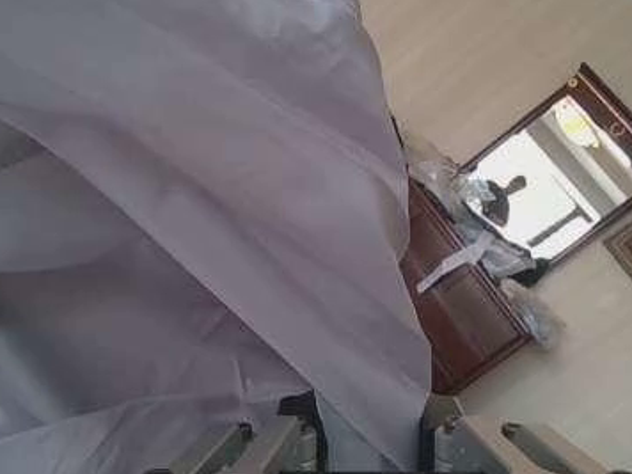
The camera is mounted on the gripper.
Q: how far is it the surface at <467, 261> to the surface at <622, 224>
A) 0.88 m B) 3.33 m C) 1.71 m
A: A
Q: For this image, determine the depth of the surface at <568, 73>.
A) 2.22 m B) 3.59 m C) 5.82 m
A: B
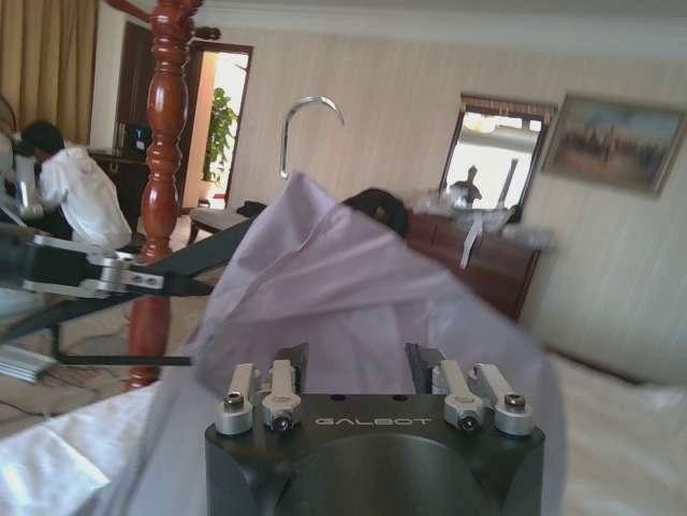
Q: how far is it the surface at <588, 81> to the surface at <239, 69>
A) 3.49 m B) 2.47 m
A: A
Q: For this image, determine the depth of the surface at <364, 79>.
A) 8.14 m B) 34.75 m C) 16.82 m D) 3.94 m
A: D
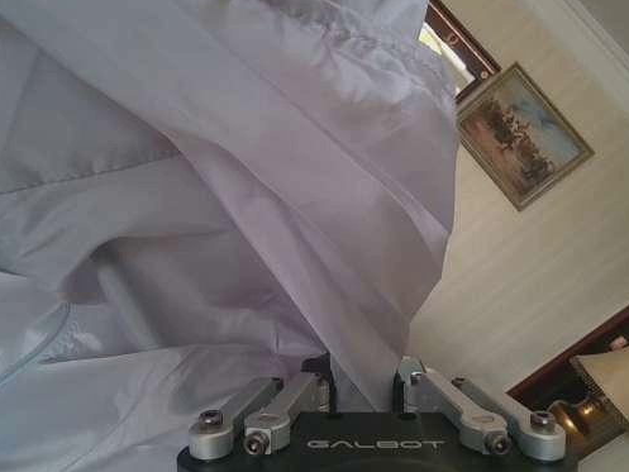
Q: how far is it the surface at <513, 335> to the surface at <546, 276>
A) 0.23 m B) 0.49 m
A: B
Q: For this image, determine the depth of the surface at <546, 276>.
A) 5.31 m B) 3.40 m
A: B
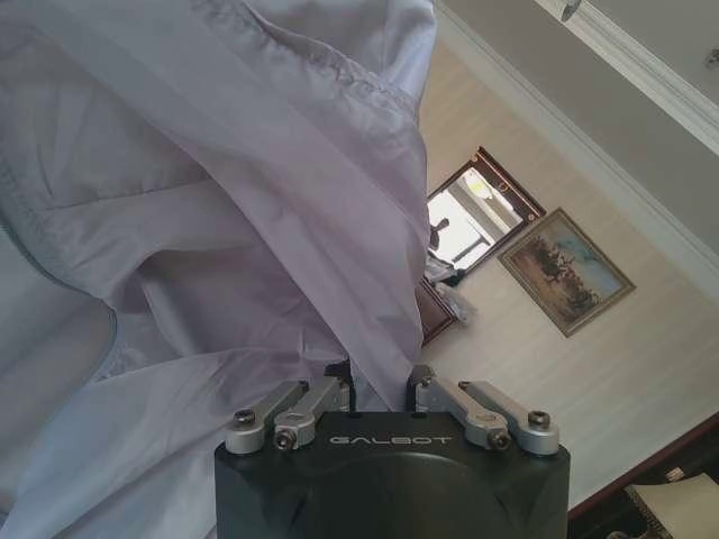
Q: how far is it the surface at <560, 309> to the surface at <639, 481>
A) 1.28 m B) 2.14 m C) 0.46 m D) 0.76 m
A: A
Q: For this image, determine the depth of the surface at <466, 186>.
A) 2.09 m B) 3.59 m
A: B
